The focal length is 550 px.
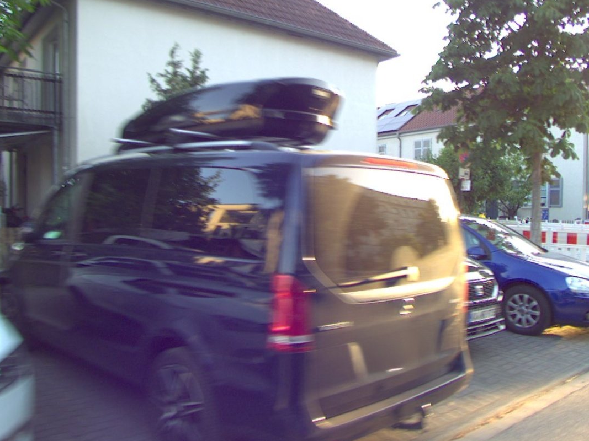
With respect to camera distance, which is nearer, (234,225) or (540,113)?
(234,225)

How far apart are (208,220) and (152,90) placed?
964cm

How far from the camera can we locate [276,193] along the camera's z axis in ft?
9.19

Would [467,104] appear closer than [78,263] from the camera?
No

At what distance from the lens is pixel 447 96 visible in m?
10.2

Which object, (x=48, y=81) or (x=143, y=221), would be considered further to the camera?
(x=48, y=81)

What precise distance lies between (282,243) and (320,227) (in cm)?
24

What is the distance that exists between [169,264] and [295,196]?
1.03 meters

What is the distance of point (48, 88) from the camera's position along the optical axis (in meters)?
11.6

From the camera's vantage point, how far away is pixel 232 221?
2971 millimetres

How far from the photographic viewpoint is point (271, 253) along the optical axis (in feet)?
9.15

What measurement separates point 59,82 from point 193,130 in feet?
31.3

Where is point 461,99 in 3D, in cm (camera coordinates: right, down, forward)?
(311, -219, 1038)

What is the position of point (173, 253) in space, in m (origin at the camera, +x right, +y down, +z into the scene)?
(-0.74, 0.20, 3.31)

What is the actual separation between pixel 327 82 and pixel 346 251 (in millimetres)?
1452

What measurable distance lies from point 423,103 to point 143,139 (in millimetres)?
7101

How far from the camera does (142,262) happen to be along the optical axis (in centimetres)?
354

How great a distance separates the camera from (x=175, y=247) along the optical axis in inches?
131

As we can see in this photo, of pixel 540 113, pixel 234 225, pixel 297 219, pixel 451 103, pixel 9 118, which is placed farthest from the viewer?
pixel 9 118

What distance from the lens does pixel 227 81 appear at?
12.8ft

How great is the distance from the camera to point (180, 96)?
4.29m

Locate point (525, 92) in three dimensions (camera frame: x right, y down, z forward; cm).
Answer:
(418, -224, 1008)

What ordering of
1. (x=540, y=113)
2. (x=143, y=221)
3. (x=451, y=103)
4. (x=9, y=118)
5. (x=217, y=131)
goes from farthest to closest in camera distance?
1. (x=9, y=118)
2. (x=451, y=103)
3. (x=540, y=113)
4. (x=217, y=131)
5. (x=143, y=221)
